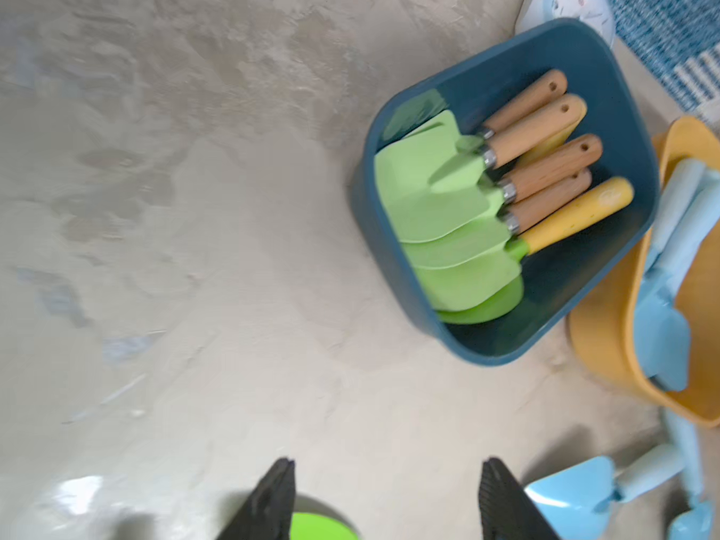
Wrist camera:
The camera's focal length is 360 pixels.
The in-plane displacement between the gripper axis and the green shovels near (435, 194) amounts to 3 cm right and 2 cm up.
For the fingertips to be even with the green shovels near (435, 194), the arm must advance 20 cm.
